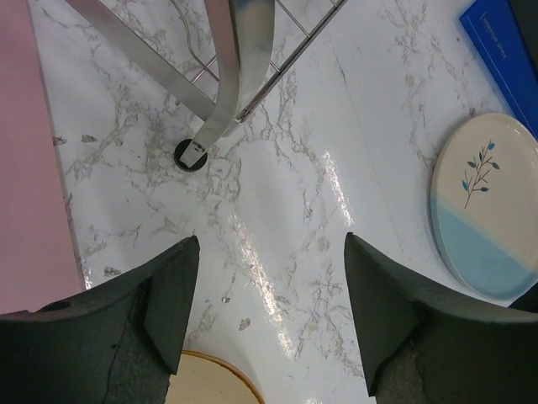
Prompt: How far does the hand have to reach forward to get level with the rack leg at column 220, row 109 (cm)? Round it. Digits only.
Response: 3

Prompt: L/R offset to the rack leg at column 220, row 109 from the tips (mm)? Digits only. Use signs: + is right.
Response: -19

